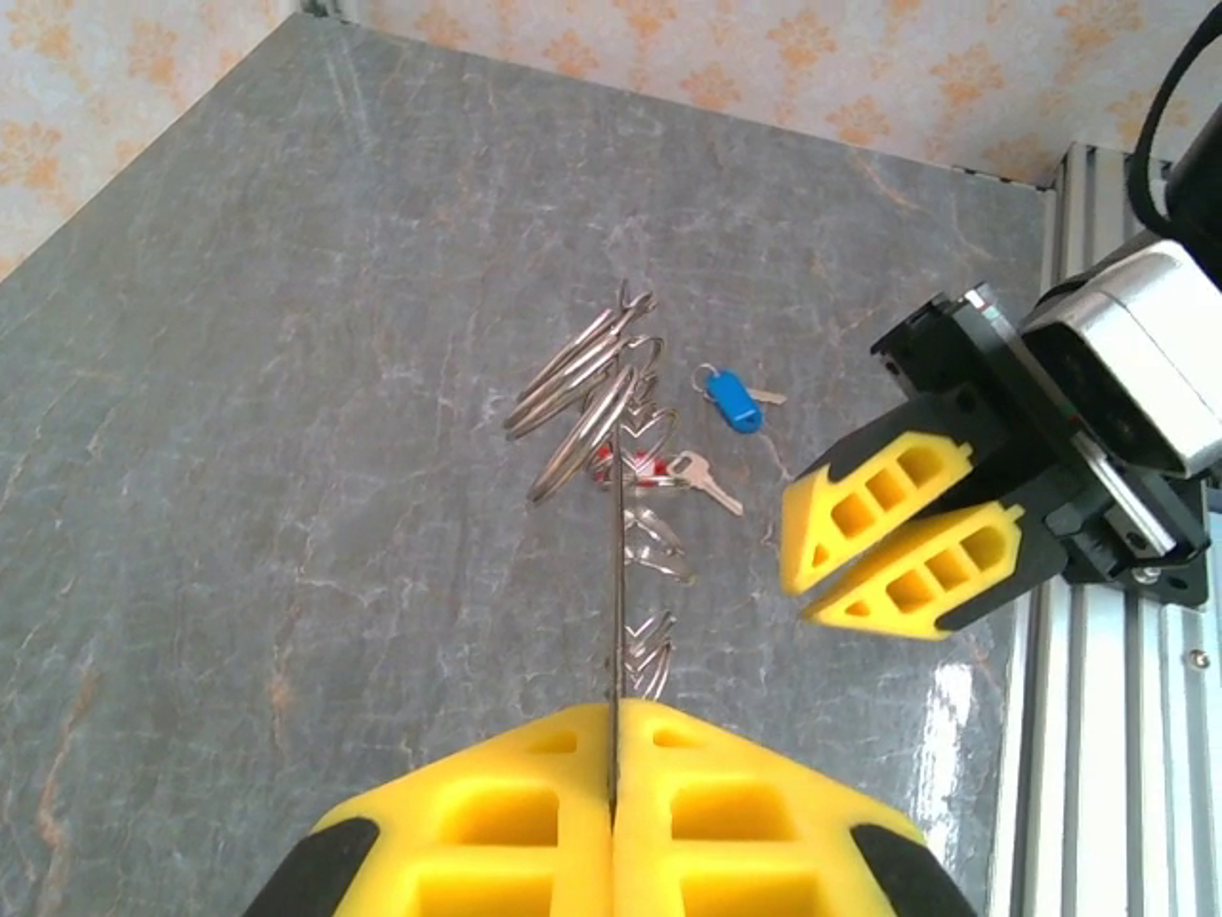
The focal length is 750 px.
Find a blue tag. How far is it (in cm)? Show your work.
Location: (722, 386)
Endpoints: (714, 374), (755, 431)
Span in the image = sqrt((755 - 714)^2 + (431 - 374)^2) = 70 px
Physical span: about 4.7 cm
Distance = focal length * physical span / span in the image = 750 * 4.7 / 70 = 50.4 cm
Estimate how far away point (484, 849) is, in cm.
6.0
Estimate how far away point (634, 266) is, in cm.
55.1
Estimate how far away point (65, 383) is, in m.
0.486
